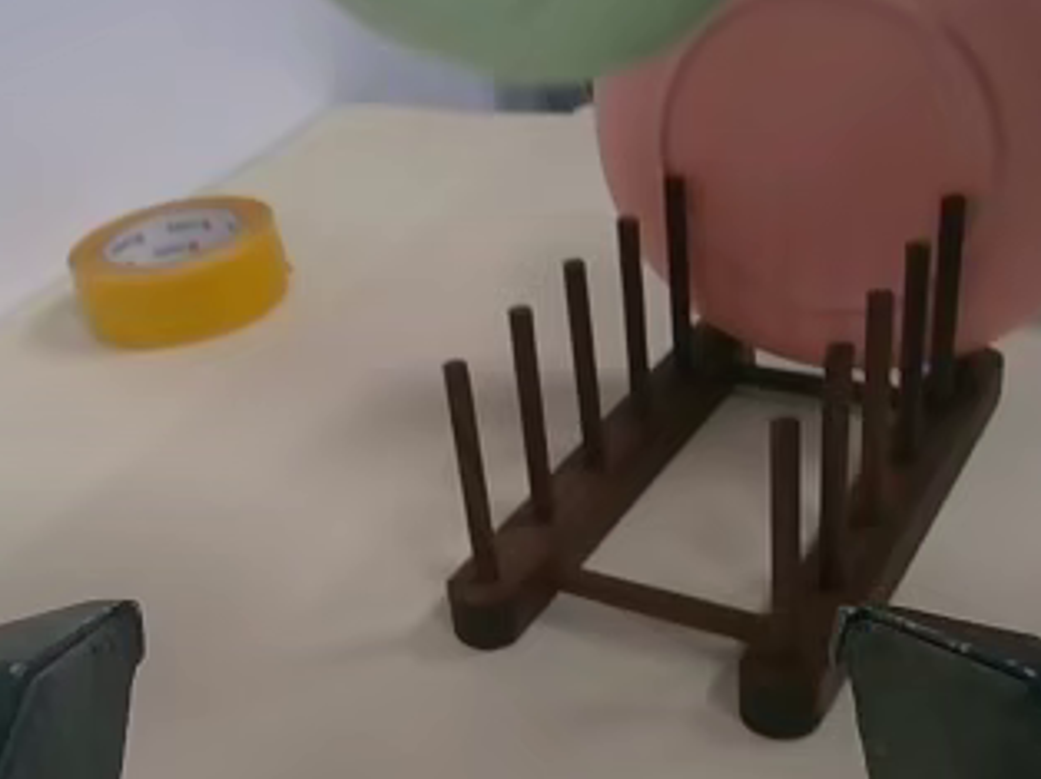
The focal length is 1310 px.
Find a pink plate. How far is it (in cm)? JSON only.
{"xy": [923, 101], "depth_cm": 38.9}
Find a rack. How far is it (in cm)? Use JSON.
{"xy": [721, 479], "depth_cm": 45.5}
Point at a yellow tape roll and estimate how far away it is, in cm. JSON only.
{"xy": [177, 273], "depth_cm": 60.6}
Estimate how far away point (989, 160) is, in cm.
38.8
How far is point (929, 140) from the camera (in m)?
0.39
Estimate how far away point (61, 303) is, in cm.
69.1
